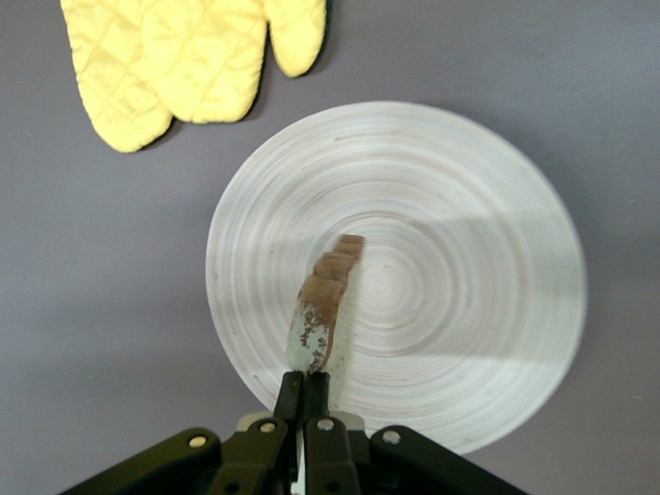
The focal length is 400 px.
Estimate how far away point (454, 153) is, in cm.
28.5
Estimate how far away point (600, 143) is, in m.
0.288
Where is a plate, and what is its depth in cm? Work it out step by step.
Position in the image: (472, 288)
Endpoints: (212, 224), (584, 313)
Apparent span = √((584 - 212)² + (313 - 224)²) = 382 px
Real span ≈ 29.4 cm
Distance from the camera = focal length × real span / apparent span = 400 × 29.4 / 382 = 30.8 cm
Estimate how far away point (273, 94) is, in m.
0.343
